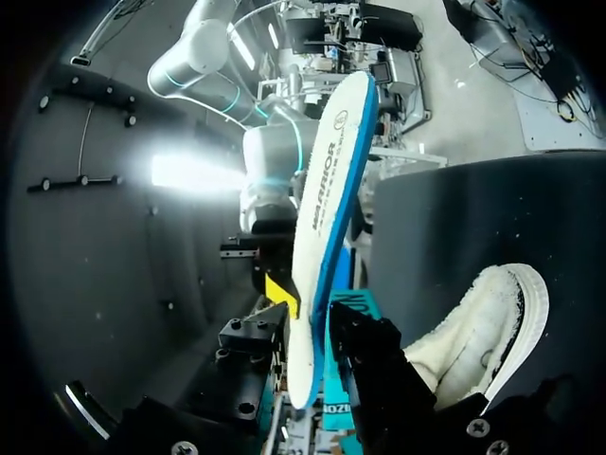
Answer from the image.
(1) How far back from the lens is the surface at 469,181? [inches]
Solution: 6.9in from the camera.
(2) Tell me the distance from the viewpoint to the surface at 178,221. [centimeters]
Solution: Roughly 262.2cm from the viewpoint.
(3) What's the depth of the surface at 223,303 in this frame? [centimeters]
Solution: Roughly 423.4cm from the viewpoint.
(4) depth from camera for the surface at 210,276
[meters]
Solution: Estimated at 3.708m.
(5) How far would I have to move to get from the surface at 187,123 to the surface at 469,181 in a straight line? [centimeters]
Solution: Around 326.5cm.
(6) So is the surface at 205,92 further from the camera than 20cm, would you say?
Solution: Yes
